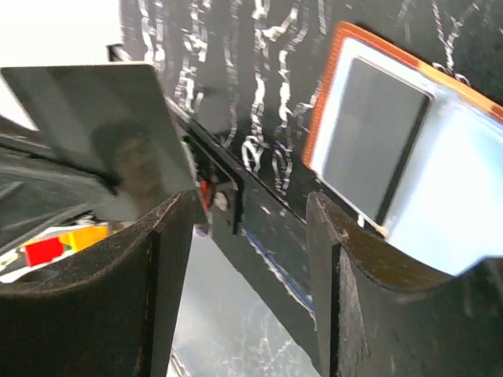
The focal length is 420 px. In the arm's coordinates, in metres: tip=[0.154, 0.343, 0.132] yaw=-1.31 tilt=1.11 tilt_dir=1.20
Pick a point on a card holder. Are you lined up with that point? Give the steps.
Card holder: at (477, 189)
Spot straight below the gripper: (429, 152)
Offset right in the picture ≈ 0.028 m
Offset up in the picture ≈ -0.009 m
Picture right, in the arm's axes = (cos(yaw), sin(yaw)) = (cos(-1.31), sin(-1.31)) = (0.258, -0.966)
Picture up, in the arm's axes = (-sin(yaw), cos(yaw)) = (0.966, 0.258)
Move = offset right × picture right + offset up × picture up = 0.028 × (0.258, -0.966) + (-0.009) × (0.966, 0.258) = (-0.001, -0.029) m
Goal = tip + move = (0.154, 0.343) + (-0.001, -0.029) = (0.153, 0.314) m
Length of the move = √((-0.001)² + (-0.029)²) = 0.029 m
Lined up (within 0.02 m)? 0.029 ≥ 0.02, so no
